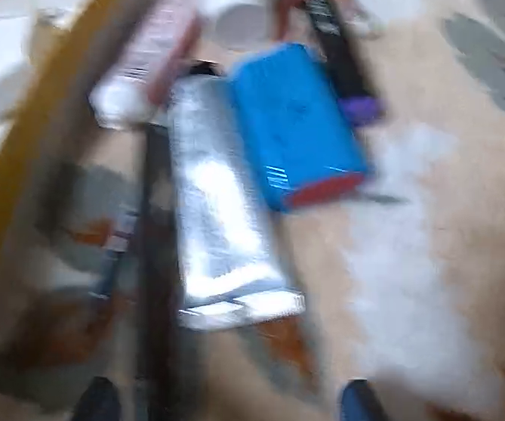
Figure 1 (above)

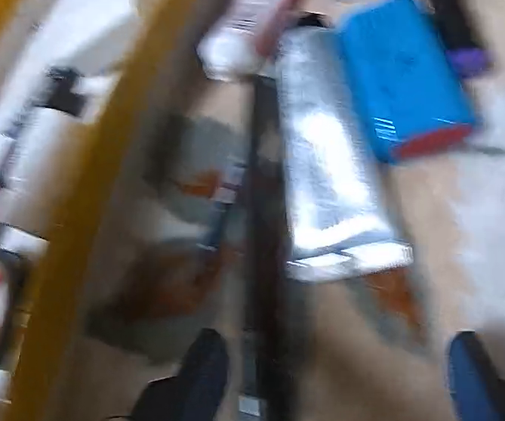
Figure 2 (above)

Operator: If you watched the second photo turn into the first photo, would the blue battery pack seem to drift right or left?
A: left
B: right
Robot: A
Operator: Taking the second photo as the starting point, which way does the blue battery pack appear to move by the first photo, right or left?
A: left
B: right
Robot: A
